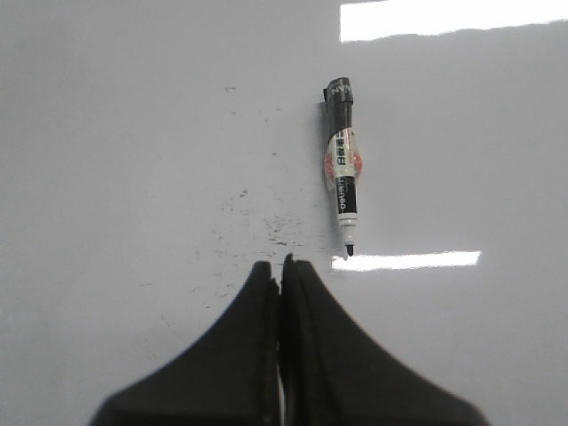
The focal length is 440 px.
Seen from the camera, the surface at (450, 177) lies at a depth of 13.5 in.
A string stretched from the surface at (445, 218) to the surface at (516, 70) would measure 5.4 in.
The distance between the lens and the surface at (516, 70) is 14.1 in.
